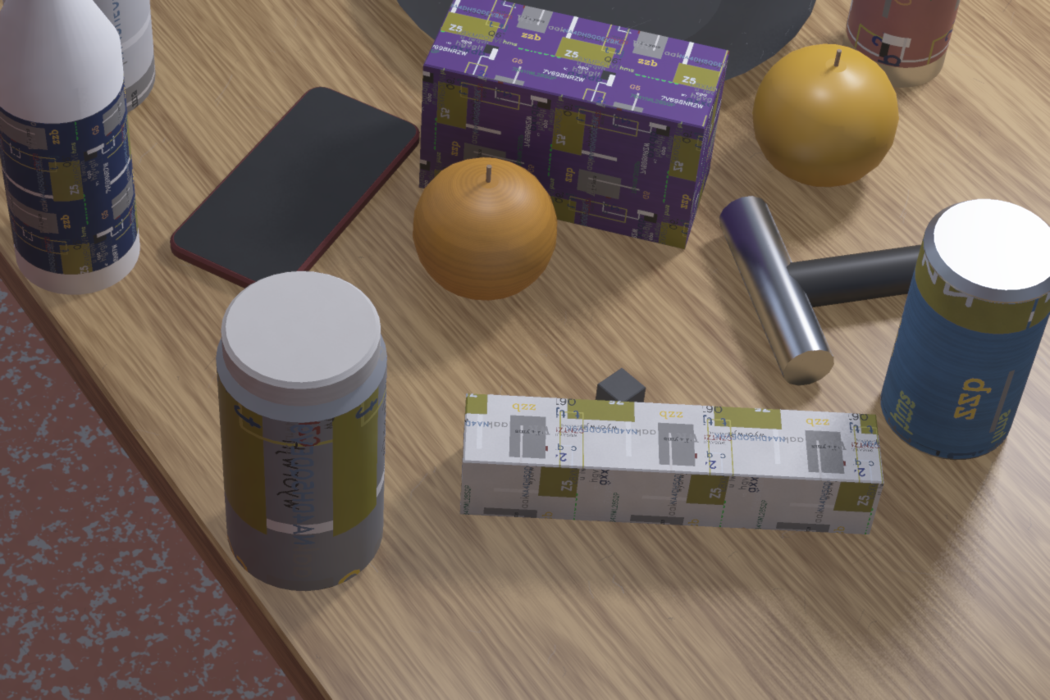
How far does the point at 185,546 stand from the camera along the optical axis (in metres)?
1.902

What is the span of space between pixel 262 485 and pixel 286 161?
0.284 metres

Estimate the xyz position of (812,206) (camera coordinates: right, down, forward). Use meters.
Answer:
(0.156, -0.078, 1.231)

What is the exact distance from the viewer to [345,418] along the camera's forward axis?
0.953 m

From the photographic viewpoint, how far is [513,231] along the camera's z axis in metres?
1.124

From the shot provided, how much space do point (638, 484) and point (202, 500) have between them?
0.677 feet

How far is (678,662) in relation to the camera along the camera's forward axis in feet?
3.375

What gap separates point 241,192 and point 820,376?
0.319 m

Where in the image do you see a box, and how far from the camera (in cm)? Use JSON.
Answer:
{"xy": [577, 113], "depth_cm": 115.3}

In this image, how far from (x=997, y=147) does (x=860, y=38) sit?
100 millimetres

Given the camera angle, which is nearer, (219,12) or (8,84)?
(8,84)

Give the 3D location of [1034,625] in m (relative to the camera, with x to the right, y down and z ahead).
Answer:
(0.237, 0.128, 1.054)

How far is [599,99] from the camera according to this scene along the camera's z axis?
114.6 centimetres

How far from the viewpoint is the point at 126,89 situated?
1.228 m

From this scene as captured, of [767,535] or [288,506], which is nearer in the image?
[288,506]

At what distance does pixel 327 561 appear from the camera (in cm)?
102.2

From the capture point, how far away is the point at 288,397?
93.8 centimetres
